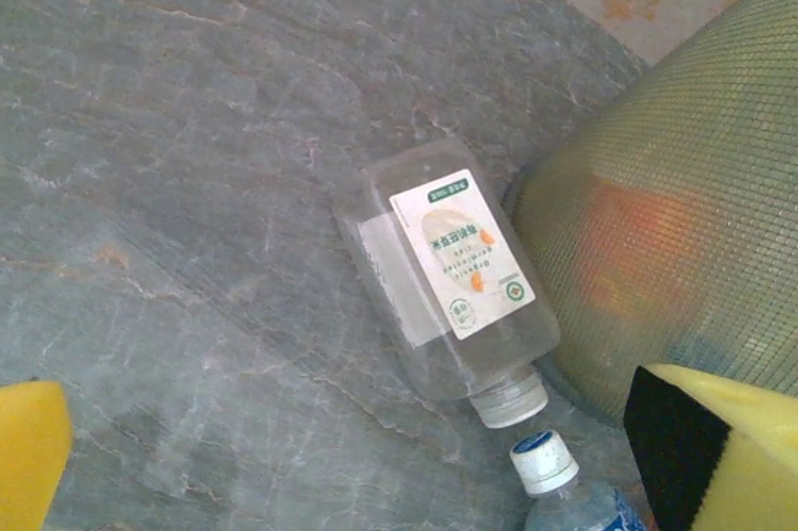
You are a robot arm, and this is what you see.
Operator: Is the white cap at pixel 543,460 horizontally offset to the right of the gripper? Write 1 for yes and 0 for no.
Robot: 1
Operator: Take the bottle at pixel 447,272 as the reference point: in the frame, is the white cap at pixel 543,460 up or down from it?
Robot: Down
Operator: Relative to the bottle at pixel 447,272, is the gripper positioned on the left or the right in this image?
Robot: Left
